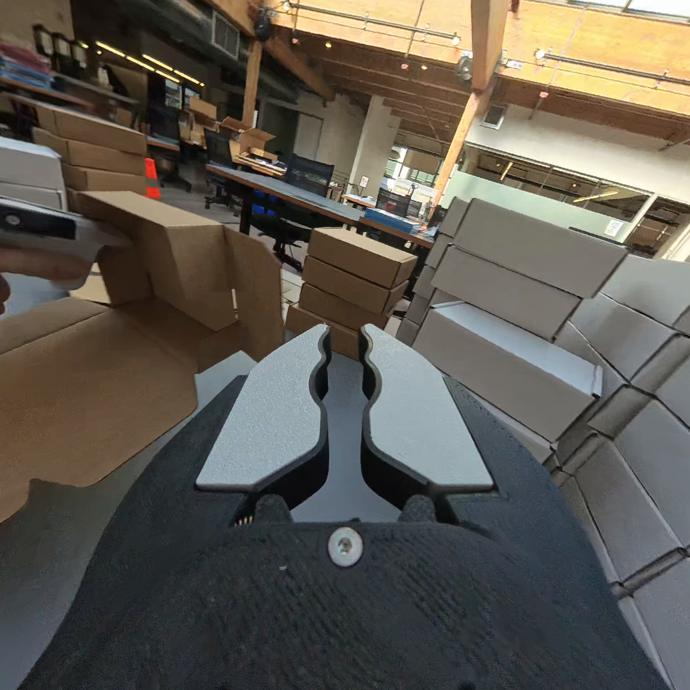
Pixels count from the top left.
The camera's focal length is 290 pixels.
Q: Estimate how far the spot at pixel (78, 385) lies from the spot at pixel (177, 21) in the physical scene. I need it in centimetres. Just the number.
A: 777.3
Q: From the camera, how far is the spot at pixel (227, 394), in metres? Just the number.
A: 0.087
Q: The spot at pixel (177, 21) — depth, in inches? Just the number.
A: 194.5
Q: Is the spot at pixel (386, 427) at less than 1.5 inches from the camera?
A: No.
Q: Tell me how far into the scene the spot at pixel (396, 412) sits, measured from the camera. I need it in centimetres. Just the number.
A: 8.2
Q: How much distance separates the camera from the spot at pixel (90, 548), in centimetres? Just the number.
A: 18.7
